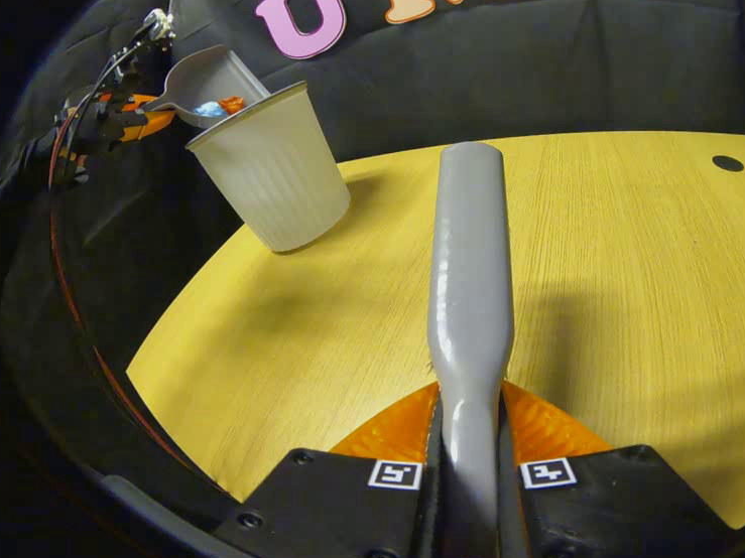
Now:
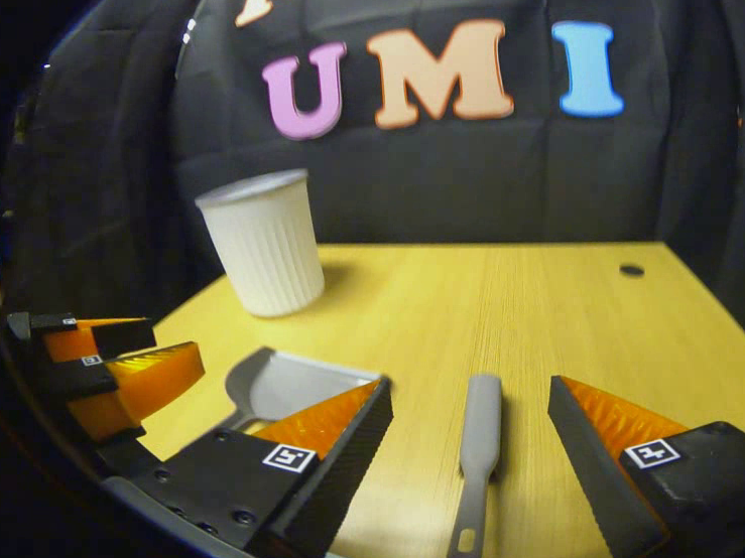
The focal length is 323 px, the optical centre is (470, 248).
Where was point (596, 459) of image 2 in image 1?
on the gripper
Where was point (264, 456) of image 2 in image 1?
on the gripper
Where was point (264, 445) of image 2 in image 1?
on the gripper
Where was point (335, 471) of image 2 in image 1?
on the gripper
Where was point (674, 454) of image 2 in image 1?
on the gripper
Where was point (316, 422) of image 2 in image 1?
on the gripper
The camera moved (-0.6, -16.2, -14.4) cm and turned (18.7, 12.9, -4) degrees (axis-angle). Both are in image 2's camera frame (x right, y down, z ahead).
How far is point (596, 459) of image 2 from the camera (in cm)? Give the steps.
In image 1: it moves with the camera, so can't triangulate
Depth ≈ 7.4 cm
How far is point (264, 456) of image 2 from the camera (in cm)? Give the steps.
In image 1: it moves with the camera, so can't triangulate
Depth ≈ 6.0 cm
